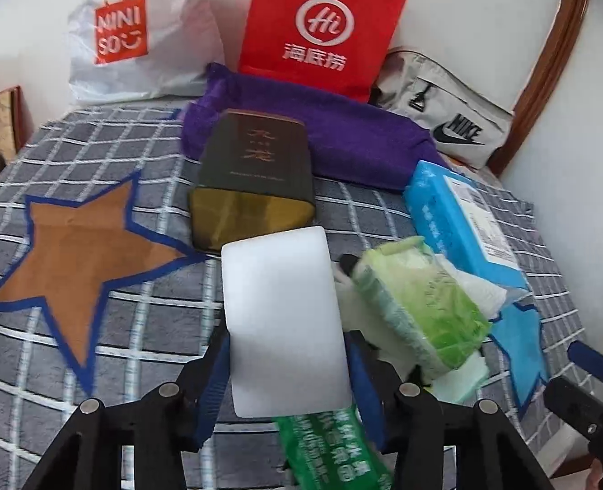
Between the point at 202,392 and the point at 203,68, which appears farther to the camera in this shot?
the point at 203,68

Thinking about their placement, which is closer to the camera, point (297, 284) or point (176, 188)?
point (297, 284)

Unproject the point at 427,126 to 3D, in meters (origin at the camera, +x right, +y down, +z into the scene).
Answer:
(0.237, -0.225, 0.448)

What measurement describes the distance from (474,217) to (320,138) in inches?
8.40

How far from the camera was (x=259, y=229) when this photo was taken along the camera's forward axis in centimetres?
18.0

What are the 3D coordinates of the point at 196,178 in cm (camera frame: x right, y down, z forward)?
(-6.2, -4.1, 15.5)

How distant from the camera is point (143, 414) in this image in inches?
2.23

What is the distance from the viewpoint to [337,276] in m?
0.15

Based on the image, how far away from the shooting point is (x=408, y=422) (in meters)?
0.06

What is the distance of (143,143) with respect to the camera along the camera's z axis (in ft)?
0.84

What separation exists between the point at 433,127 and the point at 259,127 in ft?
1.29

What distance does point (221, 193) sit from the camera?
154 mm

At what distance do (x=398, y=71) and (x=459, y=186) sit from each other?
296 millimetres

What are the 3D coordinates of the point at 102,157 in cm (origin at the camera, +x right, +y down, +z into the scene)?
(-20.6, -9.7, 22.7)

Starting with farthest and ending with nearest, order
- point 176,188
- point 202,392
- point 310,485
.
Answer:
point 176,188
point 310,485
point 202,392

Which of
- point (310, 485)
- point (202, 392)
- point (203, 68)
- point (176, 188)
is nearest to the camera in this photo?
point (202, 392)

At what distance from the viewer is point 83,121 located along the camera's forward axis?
0.26 m

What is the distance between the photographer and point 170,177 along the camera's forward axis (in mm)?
228

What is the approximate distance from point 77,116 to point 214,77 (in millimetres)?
205

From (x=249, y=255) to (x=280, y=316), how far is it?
3.0 cm

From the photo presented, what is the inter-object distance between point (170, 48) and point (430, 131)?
0.45m

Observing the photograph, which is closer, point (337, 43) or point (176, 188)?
point (176, 188)

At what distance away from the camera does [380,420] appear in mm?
67
